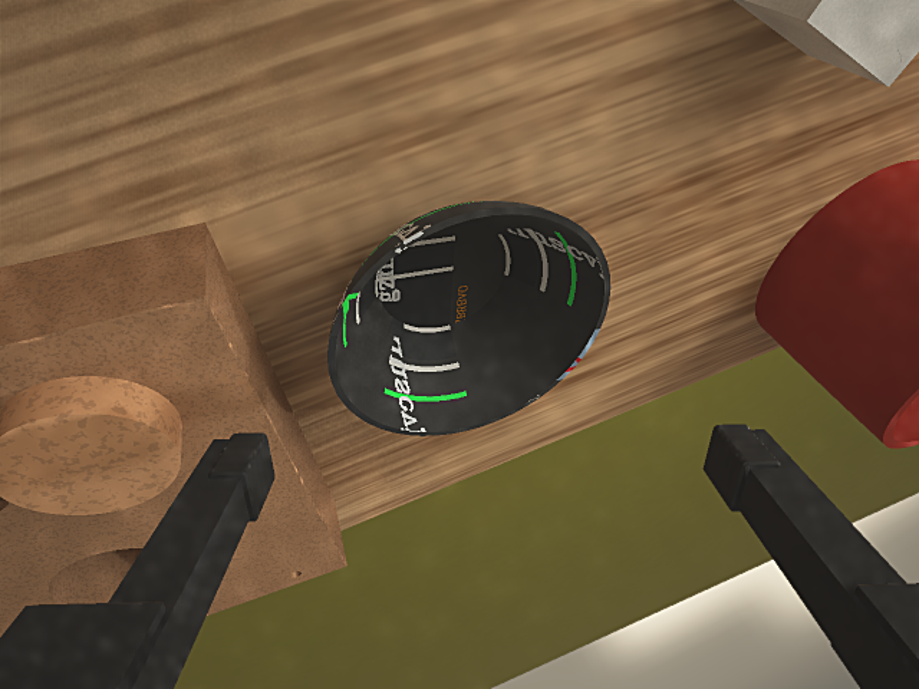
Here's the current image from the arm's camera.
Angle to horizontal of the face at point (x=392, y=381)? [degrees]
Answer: 59
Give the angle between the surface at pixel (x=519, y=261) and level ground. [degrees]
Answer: 53
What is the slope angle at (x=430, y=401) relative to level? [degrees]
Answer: 63
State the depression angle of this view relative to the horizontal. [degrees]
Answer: 42
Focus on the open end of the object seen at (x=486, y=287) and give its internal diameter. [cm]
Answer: 9
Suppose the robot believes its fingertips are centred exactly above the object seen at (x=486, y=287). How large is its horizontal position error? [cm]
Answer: 2
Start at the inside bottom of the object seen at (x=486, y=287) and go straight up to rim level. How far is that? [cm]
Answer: 4
